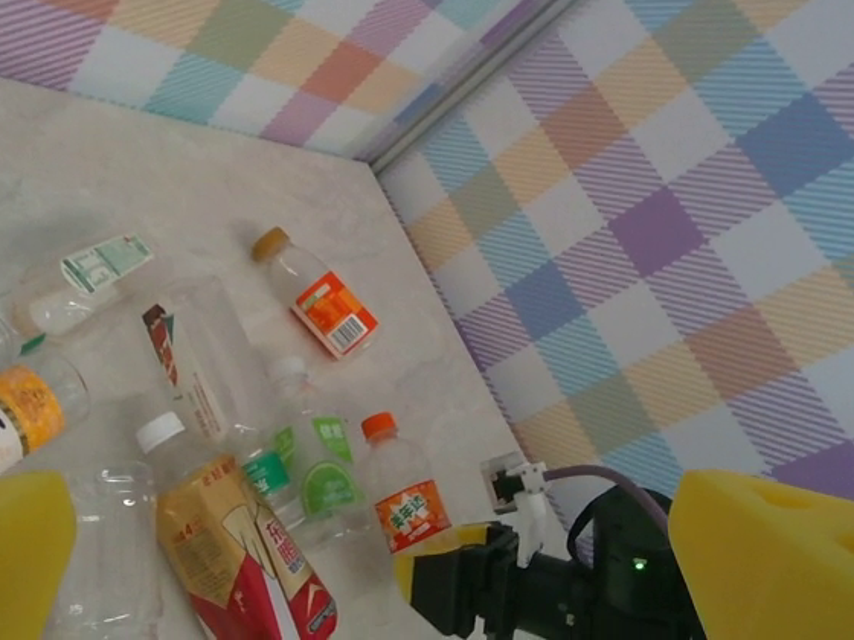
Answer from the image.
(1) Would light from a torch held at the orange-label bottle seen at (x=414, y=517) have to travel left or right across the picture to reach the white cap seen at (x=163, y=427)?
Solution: Left
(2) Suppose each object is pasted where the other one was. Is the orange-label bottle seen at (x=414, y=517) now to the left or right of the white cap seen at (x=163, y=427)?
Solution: Left
